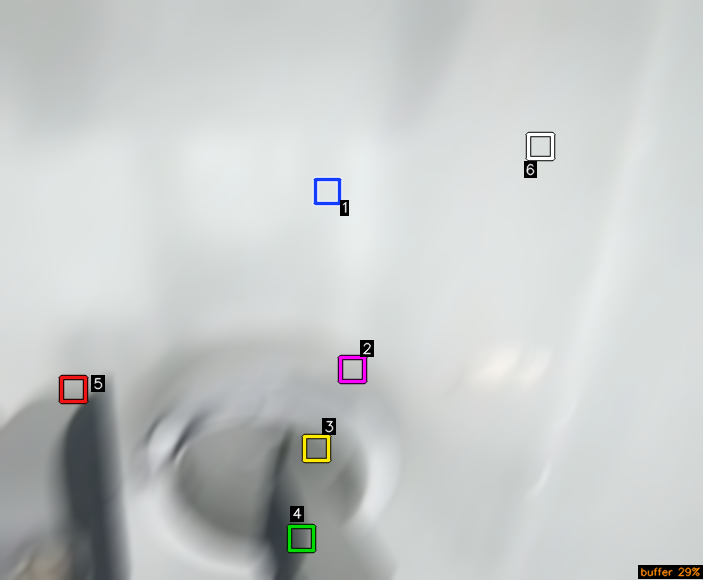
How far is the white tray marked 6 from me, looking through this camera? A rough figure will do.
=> Looks like 113 mm.
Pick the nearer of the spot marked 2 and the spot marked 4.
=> The spot marked 4 is the nearer one.
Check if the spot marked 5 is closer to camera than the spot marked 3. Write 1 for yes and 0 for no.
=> 1
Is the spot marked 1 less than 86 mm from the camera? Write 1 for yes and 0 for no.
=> 0
